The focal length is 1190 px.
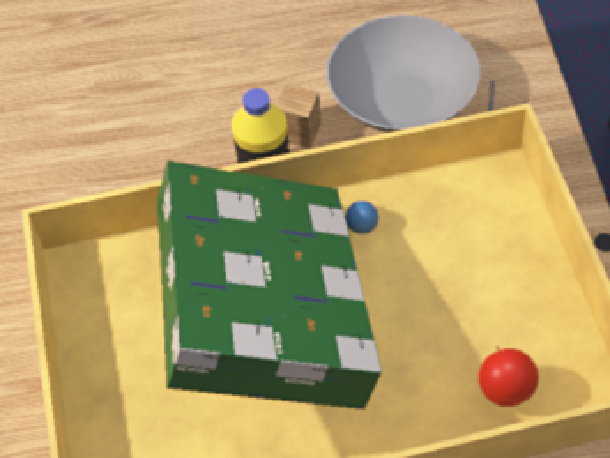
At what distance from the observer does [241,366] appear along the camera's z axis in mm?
1116

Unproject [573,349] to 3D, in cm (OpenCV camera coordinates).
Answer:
(29.4, 13.1, 128.9)

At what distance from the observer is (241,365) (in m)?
1.11

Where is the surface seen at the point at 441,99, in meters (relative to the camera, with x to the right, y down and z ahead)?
(0.172, -0.163, 1.504)

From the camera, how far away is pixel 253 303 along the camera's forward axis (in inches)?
46.10

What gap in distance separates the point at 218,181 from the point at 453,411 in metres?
0.36

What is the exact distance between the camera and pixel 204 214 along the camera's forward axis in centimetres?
126.0

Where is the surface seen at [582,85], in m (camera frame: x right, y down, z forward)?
(0.554, -0.286, 2.367)

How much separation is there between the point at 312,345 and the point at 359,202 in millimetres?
274

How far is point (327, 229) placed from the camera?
1.30 meters

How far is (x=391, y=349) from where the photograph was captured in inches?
51.24

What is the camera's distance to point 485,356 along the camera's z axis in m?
1.29

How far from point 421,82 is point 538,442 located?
0.53m

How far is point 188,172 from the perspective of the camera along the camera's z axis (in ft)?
4.30

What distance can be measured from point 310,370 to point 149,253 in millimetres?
339

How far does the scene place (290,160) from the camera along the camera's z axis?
1.38 metres
